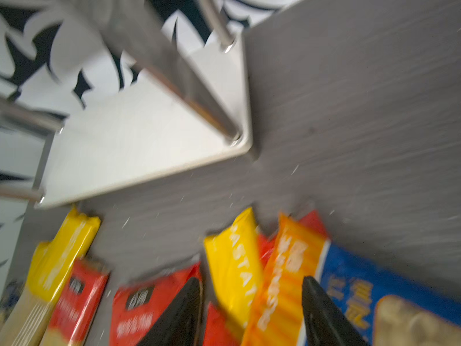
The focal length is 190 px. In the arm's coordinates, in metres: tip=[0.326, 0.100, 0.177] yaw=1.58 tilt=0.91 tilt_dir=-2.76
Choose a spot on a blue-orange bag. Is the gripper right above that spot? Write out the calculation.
Blue-orange bag: pixel (286, 284)
Where the gripper would land: (311, 267)
Gap right in the image: about -0.014 m
Gap up in the image: about -0.012 m
Image right, in the arm's axes = (cos(yaw), sin(yaw)) = (cos(1.58), sin(1.58)) = (-0.009, 1.000)
Image up, in the arm's axes = (-sin(yaw), cos(yaw)) = (-1.000, -0.009)
Move = gap right * image right + gap up * image up = -0.014 * (-0.009, 1.000) + (-0.012) * (-1.000, -0.009) = (0.012, -0.014) m
Target = tip + move = (0.326, 0.100) + (0.012, -0.014) = (0.338, 0.086) m
Distance to move = sqrt(0.012^2 + (-0.014)^2) = 0.018 m
Lined up (within 0.02 m)? 0.018 < 0.02, so yes
